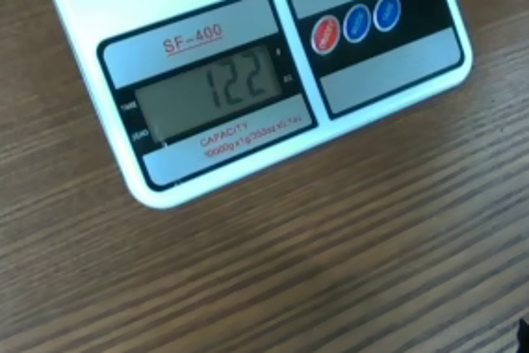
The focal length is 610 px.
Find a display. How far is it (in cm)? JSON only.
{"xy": [231, 84], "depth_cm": 21.9}
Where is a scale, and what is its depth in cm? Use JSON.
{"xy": [264, 26], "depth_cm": 22.4}
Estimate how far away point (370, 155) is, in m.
0.249
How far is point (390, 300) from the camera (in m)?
0.242
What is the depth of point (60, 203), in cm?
21.4
